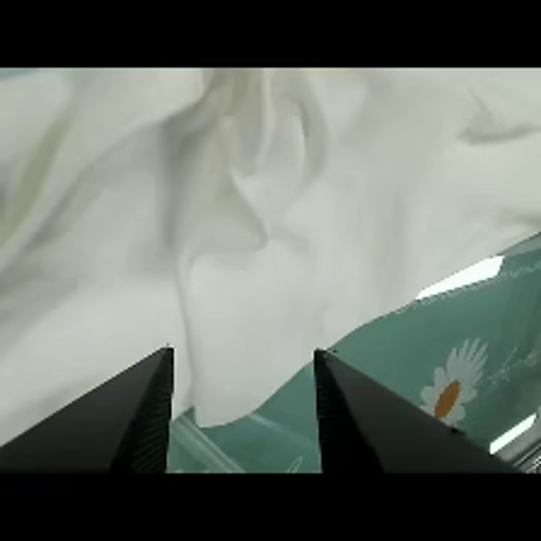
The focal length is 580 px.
Question: Using depth, how far is point 402,196 from point 503,201? Measure in mm.
Answer: About 134 mm.

Question: How long would a straight line from point 138,105 to point 15,148 be? Measure in mm.
Answer: About 45 mm.

Question: How far does the camera sit from point 479,211? Measure in mm.
Answer: About 407 mm.

